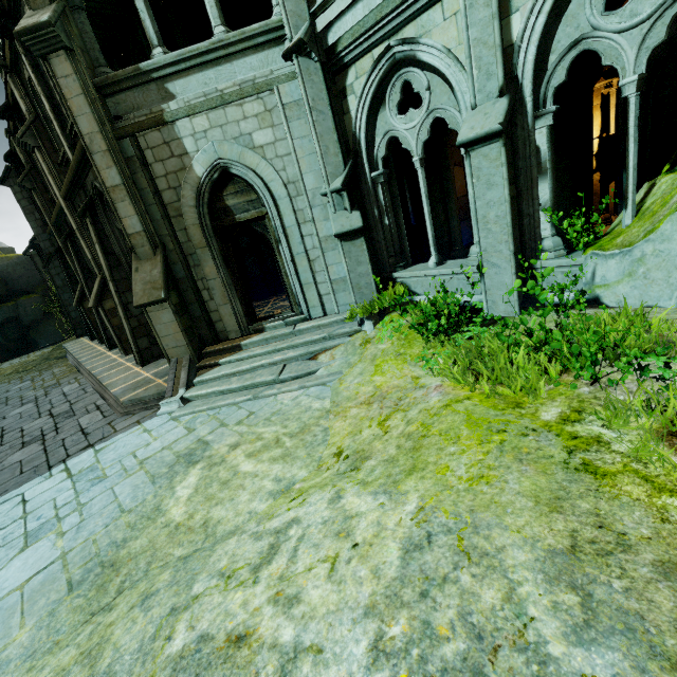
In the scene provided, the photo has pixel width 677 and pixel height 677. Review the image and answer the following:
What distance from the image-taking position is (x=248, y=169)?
7418 millimetres

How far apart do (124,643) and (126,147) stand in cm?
851

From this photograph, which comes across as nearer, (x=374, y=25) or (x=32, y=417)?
(x=374, y=25)

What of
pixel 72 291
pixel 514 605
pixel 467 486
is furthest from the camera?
pixel 72 291

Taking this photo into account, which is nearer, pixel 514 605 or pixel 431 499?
pixel 514 605

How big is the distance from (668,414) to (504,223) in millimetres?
3547

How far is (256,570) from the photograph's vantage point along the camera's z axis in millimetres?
2883

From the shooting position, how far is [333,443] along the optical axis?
4758mm

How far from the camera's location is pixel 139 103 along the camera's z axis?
7.25 metres

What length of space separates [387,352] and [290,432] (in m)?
2.30

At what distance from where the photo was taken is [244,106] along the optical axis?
709 cm

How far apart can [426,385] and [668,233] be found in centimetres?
342

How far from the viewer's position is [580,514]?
2270mm

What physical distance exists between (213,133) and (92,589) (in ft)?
26.1

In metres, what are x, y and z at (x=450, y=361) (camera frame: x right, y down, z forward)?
(1.64, 0.33, 4.98)

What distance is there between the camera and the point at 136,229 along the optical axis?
7609mm

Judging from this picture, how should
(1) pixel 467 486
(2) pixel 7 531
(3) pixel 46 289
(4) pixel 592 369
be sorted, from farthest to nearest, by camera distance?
(3) pixel 46 289
(2) pixel 7 531
(4) pixel 592 369
(1) pixel 467 486

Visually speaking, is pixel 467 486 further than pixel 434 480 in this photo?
No

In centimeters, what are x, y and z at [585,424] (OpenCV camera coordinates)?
(219, 76, 300)

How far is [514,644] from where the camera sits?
67.2 inches

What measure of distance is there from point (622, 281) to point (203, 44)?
862cm

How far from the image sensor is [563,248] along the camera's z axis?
18.1 feet

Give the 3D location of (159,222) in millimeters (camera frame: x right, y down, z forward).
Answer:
(-4149, -2680, 7832)
